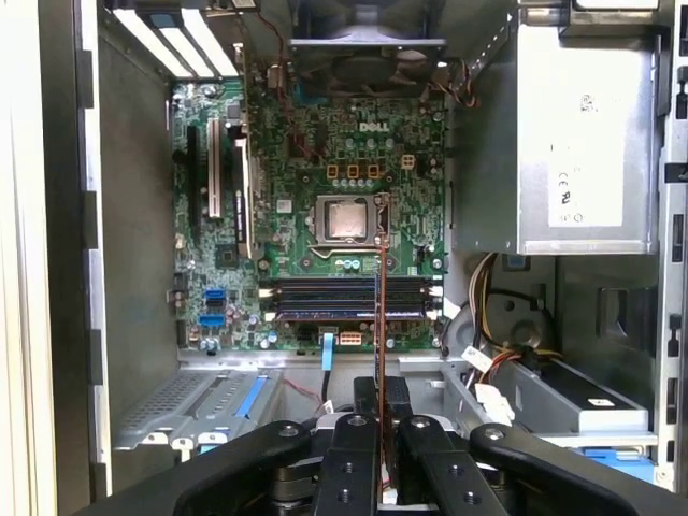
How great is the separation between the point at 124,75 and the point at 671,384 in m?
0.407

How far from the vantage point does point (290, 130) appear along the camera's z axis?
38.1cm

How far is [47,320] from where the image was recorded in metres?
0.232

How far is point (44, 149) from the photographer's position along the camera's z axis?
8.86 inches

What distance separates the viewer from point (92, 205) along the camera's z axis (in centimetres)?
23.3

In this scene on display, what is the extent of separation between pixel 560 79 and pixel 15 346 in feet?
1.662

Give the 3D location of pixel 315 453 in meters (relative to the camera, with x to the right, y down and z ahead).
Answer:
(-0.008, 0.050, 0.112)

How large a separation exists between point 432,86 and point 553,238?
6.90 inches

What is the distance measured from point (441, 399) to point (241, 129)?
30.1 cm

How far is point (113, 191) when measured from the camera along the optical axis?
0.290m

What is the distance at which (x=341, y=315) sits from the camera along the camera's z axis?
0.368 m

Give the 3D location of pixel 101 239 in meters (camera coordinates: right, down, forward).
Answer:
(-0.135, -0.013, 0.235)

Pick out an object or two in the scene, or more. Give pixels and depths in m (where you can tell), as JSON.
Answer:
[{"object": "ram", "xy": [382, 323]}, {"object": "processor socket", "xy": [349, 218], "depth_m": 0.380}]

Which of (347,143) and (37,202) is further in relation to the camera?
(347,143)

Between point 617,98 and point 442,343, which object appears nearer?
point 617,98

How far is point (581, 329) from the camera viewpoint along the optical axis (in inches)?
13.69

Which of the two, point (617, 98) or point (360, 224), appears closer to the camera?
point (617, 98)

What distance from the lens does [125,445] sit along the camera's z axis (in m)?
0.251
